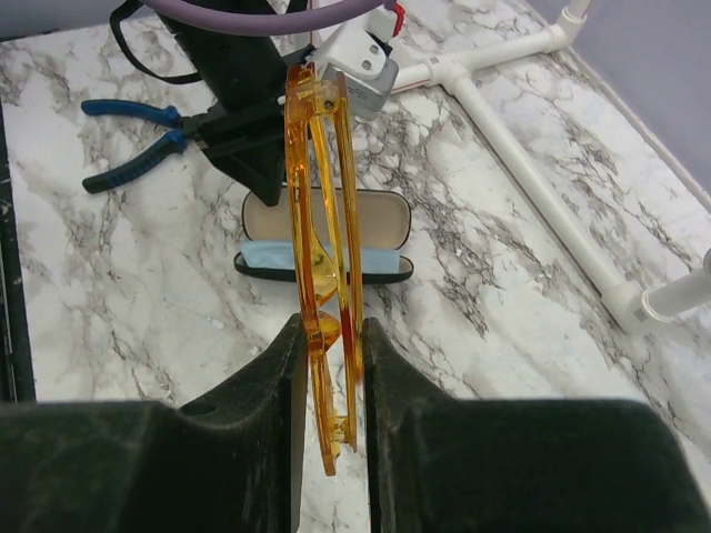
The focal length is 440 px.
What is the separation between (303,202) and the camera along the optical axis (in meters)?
0.12

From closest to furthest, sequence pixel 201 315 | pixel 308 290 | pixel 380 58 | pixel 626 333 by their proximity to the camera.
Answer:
pixel 308 290, pixel 380 58, pixel 201 315, pixel 626 333

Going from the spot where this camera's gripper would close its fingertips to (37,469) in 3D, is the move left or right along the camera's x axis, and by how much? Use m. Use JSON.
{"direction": "left", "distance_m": 0.017}

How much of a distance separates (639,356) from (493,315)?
0.14 metres

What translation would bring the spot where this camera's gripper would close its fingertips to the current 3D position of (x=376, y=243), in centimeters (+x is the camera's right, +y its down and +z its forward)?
(2.3, -4.5, 28.0)

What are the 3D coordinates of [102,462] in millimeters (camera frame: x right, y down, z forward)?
(-20, 15, 33)

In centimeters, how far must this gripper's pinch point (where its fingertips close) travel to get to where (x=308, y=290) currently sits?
2.6

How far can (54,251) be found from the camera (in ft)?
1.35

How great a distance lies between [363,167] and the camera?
19.08 inches

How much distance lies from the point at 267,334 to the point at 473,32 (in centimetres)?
51.0

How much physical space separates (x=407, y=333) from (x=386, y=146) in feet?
0.74

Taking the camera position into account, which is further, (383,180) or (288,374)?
(383,180)

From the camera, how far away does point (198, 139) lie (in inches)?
12.90

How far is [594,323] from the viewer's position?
0.42 metres

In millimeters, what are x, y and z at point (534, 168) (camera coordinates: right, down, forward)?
(191, -110, 472)

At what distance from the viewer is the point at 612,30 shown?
21.92 inches

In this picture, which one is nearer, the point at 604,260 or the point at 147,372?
the point at 147,372

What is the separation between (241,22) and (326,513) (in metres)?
0.33

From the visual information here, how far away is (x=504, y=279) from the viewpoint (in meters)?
0.44

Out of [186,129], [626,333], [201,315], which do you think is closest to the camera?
[201,315]

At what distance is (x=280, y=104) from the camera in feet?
0.96

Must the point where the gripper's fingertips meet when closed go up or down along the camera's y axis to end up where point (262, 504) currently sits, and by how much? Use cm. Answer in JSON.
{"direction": "down", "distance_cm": 1.8}

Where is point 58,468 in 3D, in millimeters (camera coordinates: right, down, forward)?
(-21, 14, 30)

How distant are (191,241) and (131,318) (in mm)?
90

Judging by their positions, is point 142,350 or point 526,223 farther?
point 526,223

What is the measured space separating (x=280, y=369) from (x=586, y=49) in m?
0.68

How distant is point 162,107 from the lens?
1.645 ft
